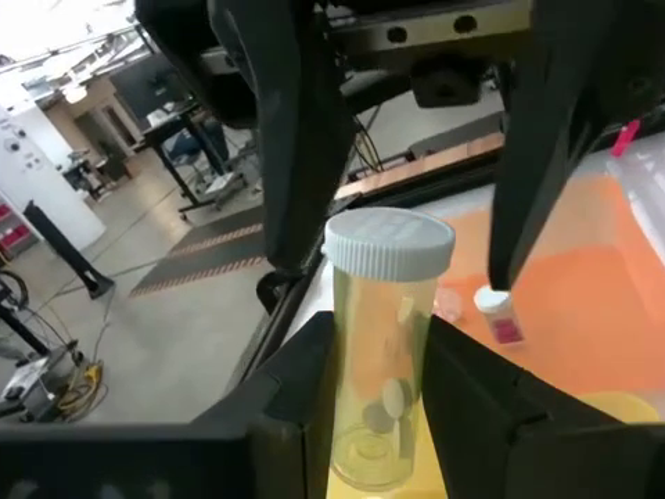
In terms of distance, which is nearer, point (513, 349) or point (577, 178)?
point (513, 349)

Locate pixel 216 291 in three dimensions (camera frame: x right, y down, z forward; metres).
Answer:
(-0.739, 0.270, 2.876)

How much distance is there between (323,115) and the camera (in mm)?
126

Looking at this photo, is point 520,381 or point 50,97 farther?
point 50,97

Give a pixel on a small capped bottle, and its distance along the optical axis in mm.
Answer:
(495, 312), 333 mm

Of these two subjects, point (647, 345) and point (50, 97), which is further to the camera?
point (50, 97)

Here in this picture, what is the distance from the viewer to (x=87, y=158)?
16.882 ft

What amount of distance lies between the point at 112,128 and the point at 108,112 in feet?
0.563

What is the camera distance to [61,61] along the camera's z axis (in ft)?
15.649

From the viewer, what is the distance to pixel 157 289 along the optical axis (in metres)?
3.412

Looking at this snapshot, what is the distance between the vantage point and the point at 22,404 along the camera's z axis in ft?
8.553

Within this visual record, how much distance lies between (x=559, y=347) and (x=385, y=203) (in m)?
0.392

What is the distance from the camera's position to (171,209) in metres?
5.012

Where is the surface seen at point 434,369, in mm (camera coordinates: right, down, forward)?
(20, 24, 89)

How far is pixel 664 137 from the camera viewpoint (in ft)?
1.613

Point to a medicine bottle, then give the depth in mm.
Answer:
(385, 363), 88 mm

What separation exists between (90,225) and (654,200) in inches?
202.82

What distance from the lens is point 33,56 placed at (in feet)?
15.068

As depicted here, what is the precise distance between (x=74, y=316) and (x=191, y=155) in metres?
1.843
